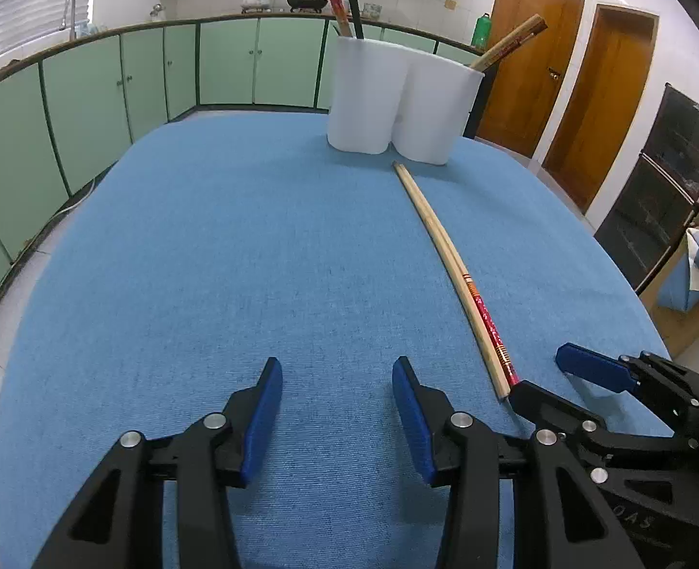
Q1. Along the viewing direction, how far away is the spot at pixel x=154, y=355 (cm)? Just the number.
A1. 11.4

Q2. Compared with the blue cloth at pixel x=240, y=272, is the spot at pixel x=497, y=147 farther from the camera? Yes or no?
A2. yes

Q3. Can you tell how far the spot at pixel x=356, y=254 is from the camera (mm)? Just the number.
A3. 181

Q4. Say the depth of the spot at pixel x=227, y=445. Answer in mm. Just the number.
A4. 68

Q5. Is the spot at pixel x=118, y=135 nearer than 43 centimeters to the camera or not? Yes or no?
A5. no

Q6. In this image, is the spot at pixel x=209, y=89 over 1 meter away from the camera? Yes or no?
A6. yes

